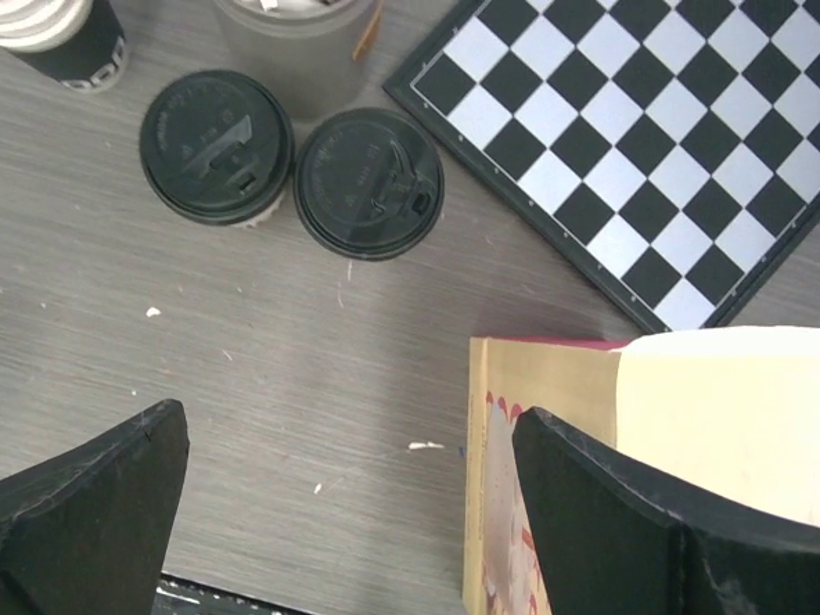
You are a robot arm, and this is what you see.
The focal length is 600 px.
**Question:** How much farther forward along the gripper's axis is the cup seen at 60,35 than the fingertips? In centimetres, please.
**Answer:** Still 28 centimetres.

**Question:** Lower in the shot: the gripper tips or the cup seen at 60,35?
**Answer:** In the shot, the gripper tips appear lower than the cup seen at 60,35.

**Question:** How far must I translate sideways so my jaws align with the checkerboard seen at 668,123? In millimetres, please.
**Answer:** Something like 238 millimetres right.

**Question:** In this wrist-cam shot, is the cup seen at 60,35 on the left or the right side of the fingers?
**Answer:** It's left for the cup seen at 60,35.

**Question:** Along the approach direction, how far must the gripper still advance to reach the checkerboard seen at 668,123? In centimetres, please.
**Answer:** The checkerboard seen at 668,123: 33 centimetres.

